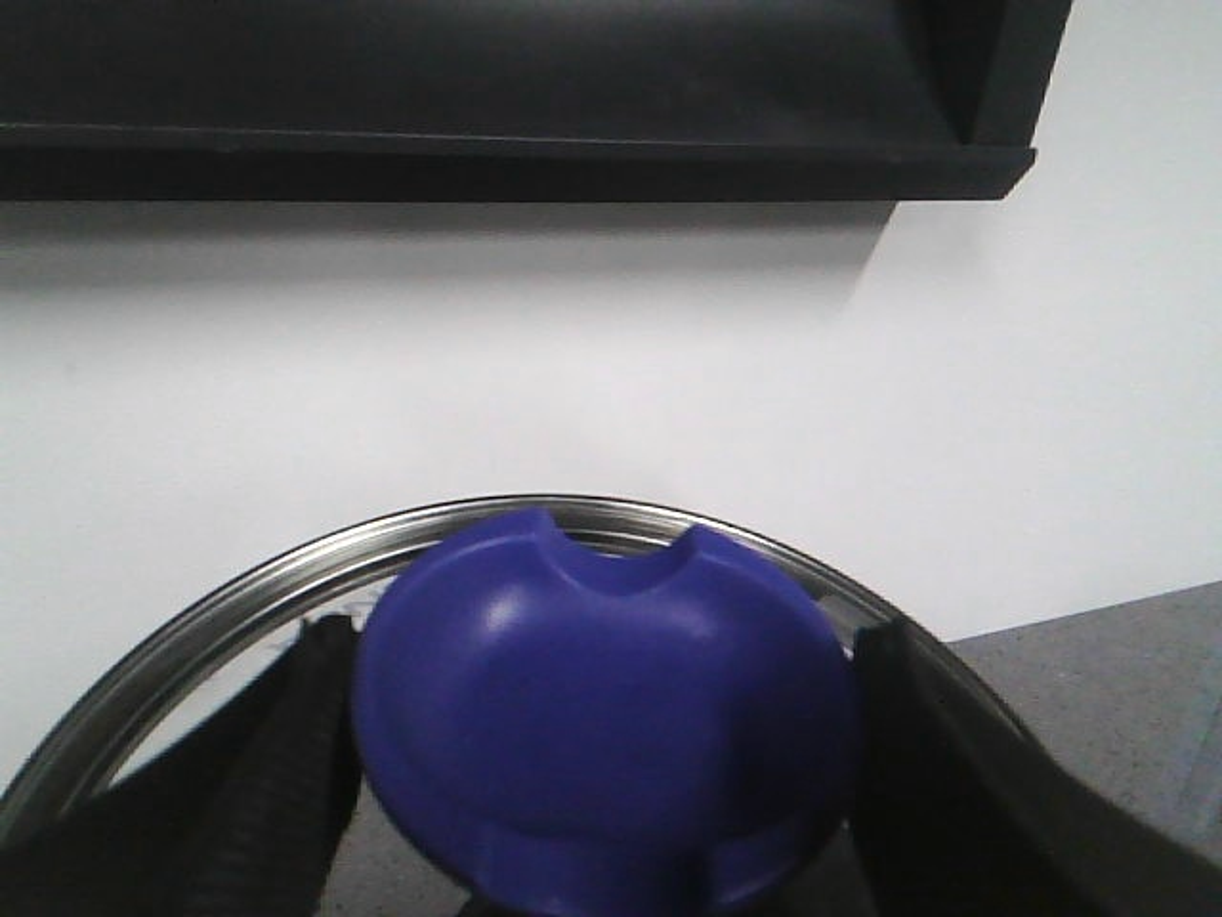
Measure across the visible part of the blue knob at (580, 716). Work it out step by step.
Physical size ~ 5.7 cm
Endpoints: (353, 692), (858, 746)
Apparent size = sqrt((858 - 353)**2 + (746 - 692)**2) = 508 px
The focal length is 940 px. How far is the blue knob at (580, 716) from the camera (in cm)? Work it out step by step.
Depth = focal length * physical size / apparent size = 940 * 5.7 / 508 = 10.5 cm
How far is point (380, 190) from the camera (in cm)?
31.0
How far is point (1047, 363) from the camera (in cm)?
55.5
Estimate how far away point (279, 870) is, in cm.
9.7
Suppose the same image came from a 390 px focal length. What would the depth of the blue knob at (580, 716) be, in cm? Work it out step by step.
Depth = focal length * physical size / apparent size = 390 * 5.7 / 508 = 4.4 cm
